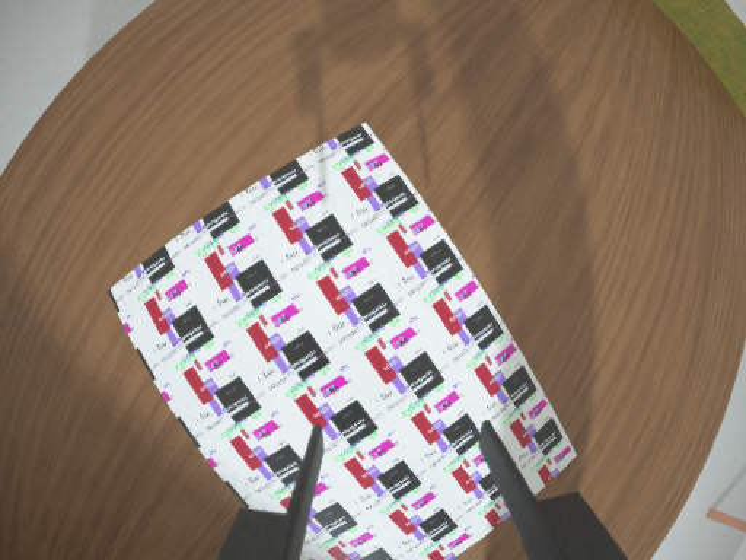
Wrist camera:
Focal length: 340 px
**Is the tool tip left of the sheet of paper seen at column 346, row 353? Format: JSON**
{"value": false}

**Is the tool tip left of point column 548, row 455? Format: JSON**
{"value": true}

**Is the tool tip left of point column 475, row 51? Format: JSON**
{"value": true}

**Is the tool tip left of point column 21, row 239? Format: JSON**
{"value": false}

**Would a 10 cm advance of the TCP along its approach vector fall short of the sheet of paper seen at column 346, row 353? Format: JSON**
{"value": false}

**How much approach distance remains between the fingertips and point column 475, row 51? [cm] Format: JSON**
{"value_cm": 15.4}

